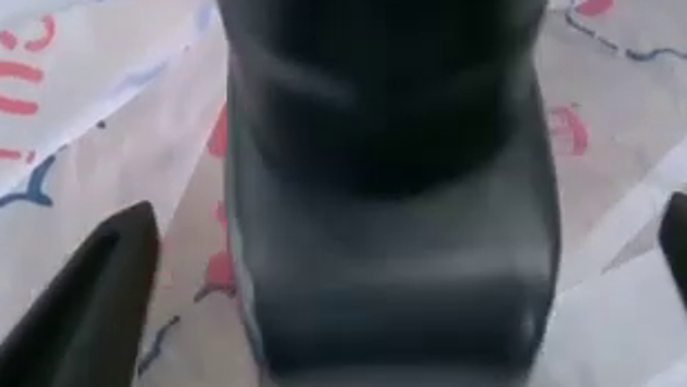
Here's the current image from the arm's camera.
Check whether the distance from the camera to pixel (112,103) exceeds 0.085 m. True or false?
True.

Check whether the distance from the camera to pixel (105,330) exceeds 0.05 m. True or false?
True.

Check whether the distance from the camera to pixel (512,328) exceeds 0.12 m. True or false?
False.

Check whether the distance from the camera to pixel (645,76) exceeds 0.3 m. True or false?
False.

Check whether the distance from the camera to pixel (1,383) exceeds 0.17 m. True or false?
False.

